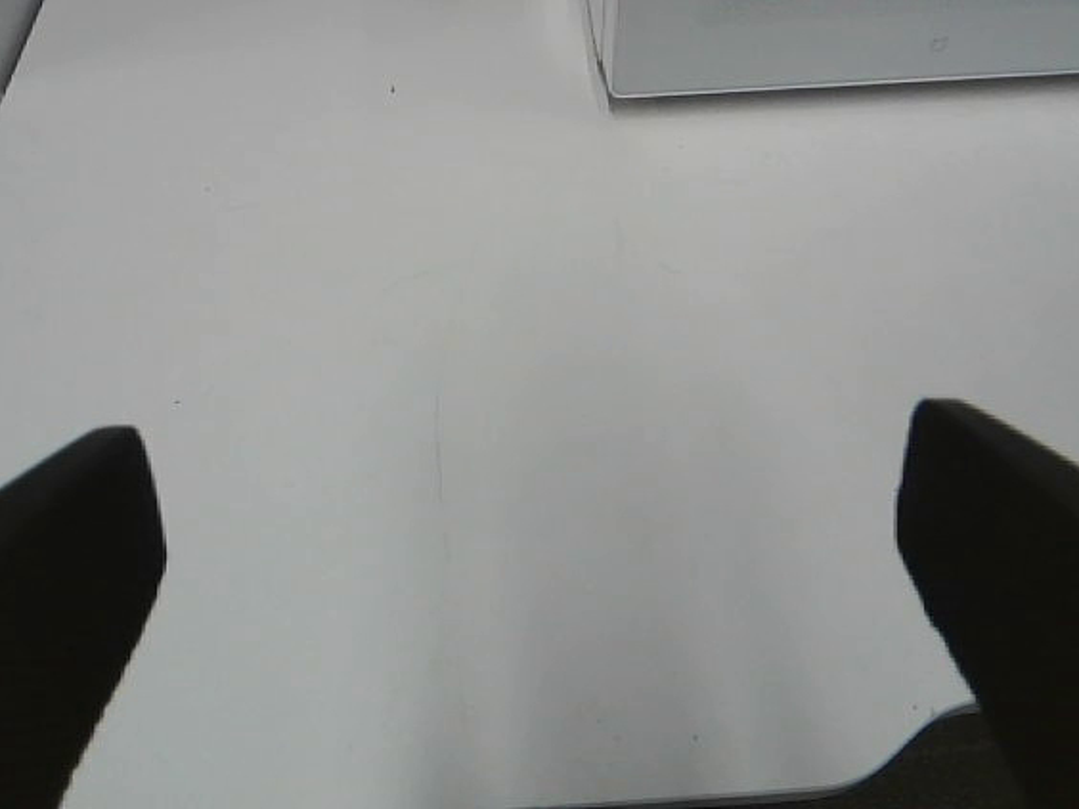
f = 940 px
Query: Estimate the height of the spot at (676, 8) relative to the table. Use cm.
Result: 7.1 centimetres
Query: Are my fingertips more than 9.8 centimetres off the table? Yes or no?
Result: Yes
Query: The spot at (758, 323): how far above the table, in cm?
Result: 0.0 centimetres
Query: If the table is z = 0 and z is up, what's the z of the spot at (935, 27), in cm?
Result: 4.7 centimetres
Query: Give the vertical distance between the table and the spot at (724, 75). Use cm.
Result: 2.6 centimetres
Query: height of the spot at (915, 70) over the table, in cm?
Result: 1.9 centimetres
